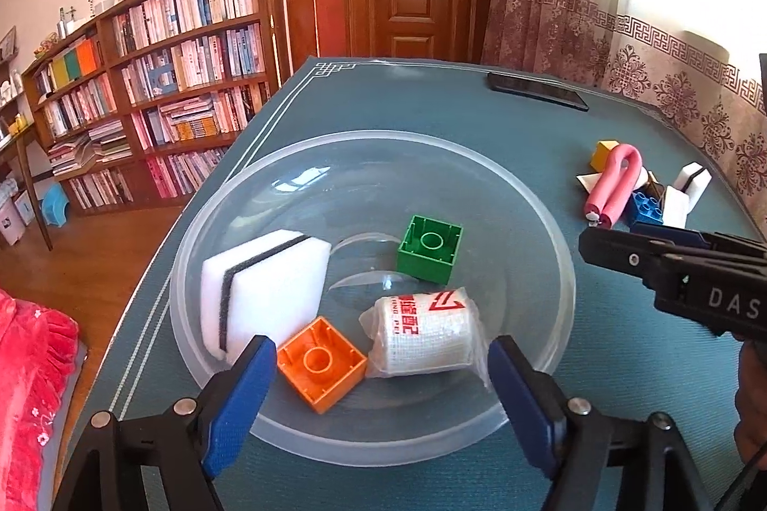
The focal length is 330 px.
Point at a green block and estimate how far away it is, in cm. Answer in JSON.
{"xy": [427, 251], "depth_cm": 17.8}
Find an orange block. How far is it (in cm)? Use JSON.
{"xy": [318, 360], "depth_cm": 13.8}
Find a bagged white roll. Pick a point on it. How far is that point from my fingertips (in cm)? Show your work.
Where the fingertips would meet: pixel (381, 337), depth ~ 13.1 cm
Bagged white roll: pixel (424, 332), depth ~ 12.8 cm
Forward = object depth - fingertip depth = 12.8 - 13.1 = -0.3 cm
Right of the fingertips ~ 1.7 cm
Down from the fingertips ~ -0.3 cm
Total distance = sqrt(forward**2 + right**2 + down**2) = sqrt((-0.3)**2 + 1.7**2 + (-0.3)**2) = 1.8 cm
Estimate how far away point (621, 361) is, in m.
0.15
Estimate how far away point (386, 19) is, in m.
1.04
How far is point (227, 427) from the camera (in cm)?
6.8
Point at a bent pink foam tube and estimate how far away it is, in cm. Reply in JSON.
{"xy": [609, 196], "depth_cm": 22.4}
